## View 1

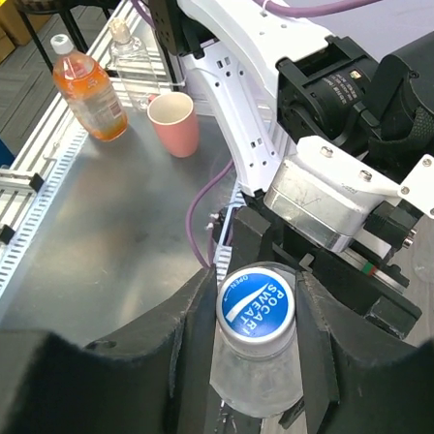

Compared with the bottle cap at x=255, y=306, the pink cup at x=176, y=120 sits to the left in the photo.
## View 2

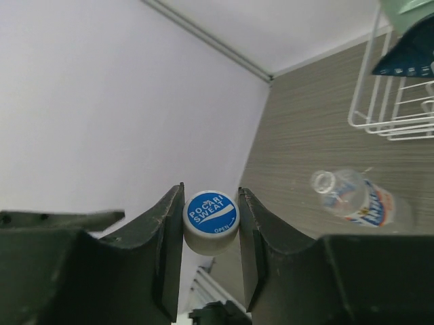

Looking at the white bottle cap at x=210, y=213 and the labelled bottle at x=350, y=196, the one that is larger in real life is the labelled bottle.
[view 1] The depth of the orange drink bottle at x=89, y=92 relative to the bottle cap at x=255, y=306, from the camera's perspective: farther.
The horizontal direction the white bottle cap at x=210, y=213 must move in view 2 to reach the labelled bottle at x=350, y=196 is right.
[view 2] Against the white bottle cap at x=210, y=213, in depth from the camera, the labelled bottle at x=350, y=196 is farther.
